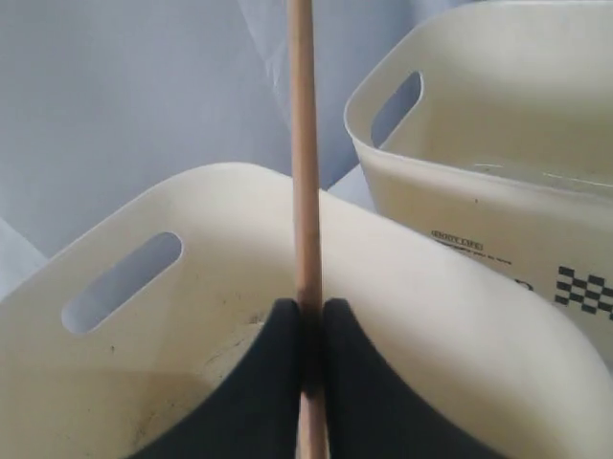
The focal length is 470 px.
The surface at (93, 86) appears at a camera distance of 322 mm.
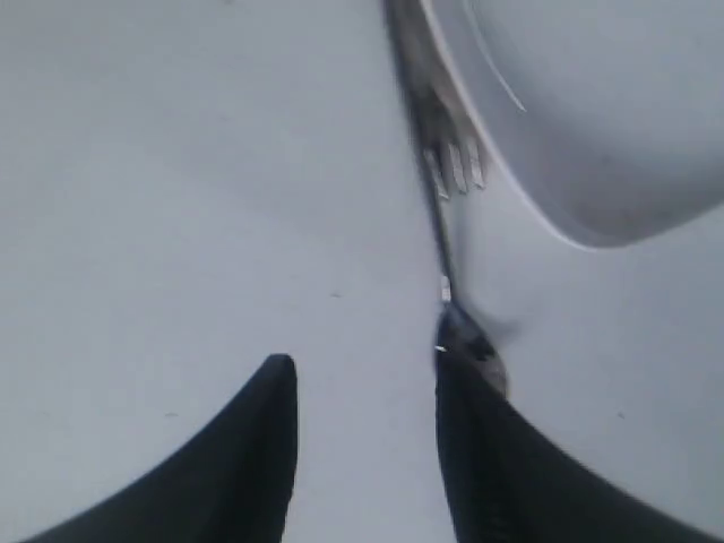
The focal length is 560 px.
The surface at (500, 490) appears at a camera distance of 73 mm.
